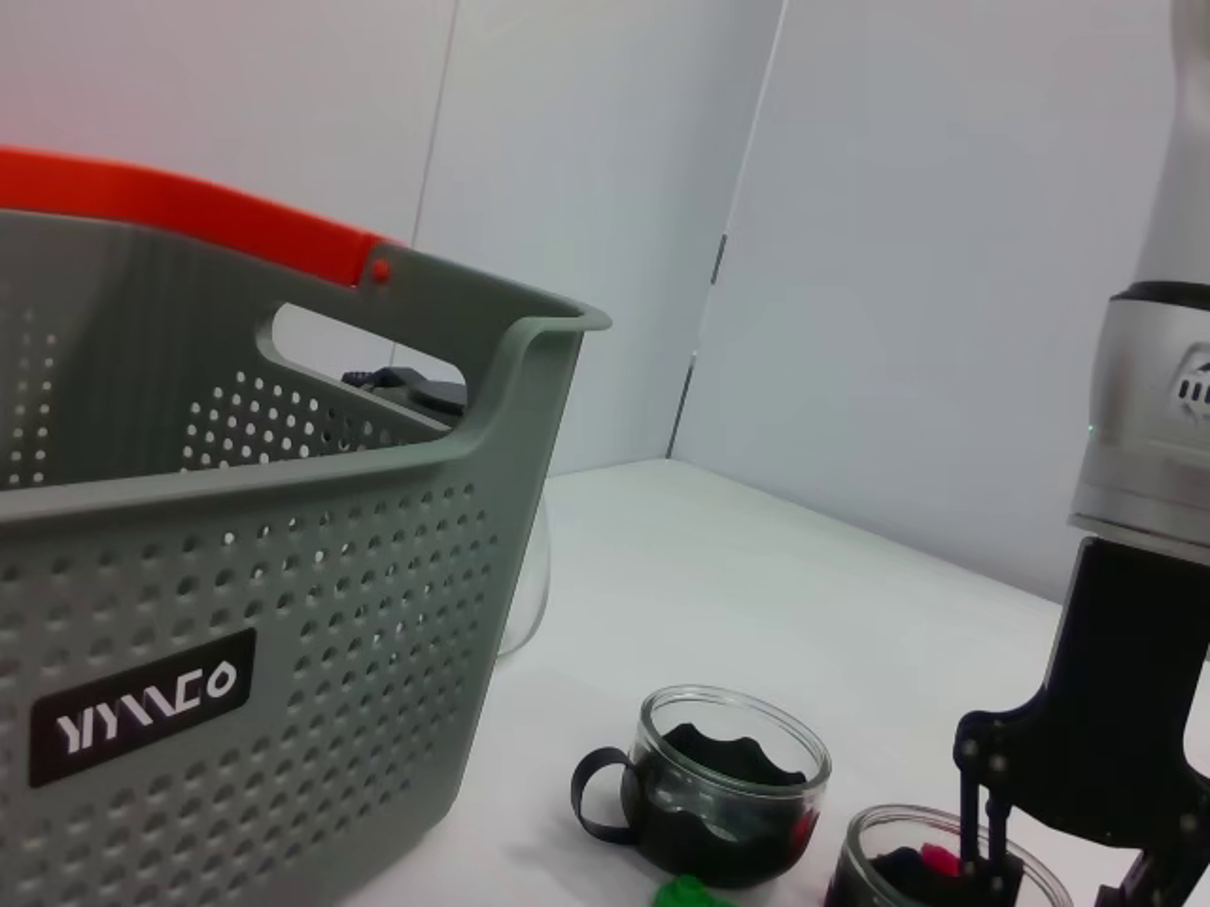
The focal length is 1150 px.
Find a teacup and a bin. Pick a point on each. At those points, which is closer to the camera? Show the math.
Teacup: at (728, 783), depth ≈ 40.6 cm
Bin: at (229, 626), depth ≈ 27.4 cm
Comparison: 27.4 < 40.6
Closer: bin
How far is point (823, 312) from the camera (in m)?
0.974
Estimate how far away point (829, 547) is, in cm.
89.4
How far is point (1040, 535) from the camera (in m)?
0.914
